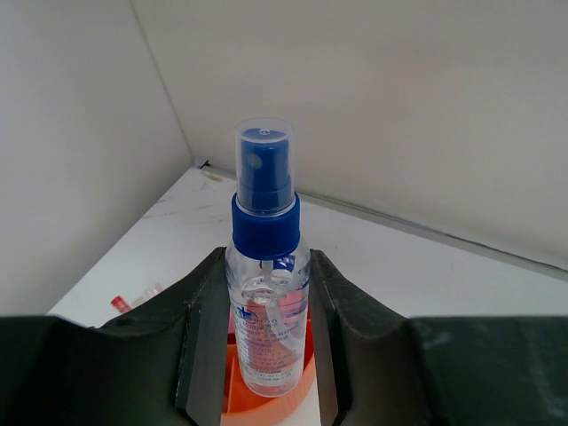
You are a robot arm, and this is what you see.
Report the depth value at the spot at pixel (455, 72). About 336 millimeters
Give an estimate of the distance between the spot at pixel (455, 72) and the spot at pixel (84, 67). About 431 millimeters
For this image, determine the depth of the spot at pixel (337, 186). About 527 millimeters
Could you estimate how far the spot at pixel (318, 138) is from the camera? About 479 millimeters
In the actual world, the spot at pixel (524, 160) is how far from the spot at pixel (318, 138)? About 242 millimeters
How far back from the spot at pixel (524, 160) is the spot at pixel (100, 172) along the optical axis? About 125 millimeters
